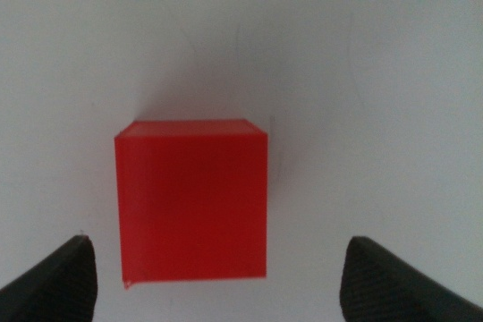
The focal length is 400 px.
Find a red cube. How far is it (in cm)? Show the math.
Pixel: (192, 205)
Opposite edges: (118, 205), (267, 197)
Span in the image = sqrt((267 - 118)^2 + (205 - 197)^2) = 149 px
True span ≈ 4.7 cm
Distance from the camera = focal length * true span / span in the image = 400 * 4.7 / 149 = 12.6 cm
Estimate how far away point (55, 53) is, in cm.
16.5
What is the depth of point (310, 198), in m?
0.181
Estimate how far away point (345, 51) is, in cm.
17.0
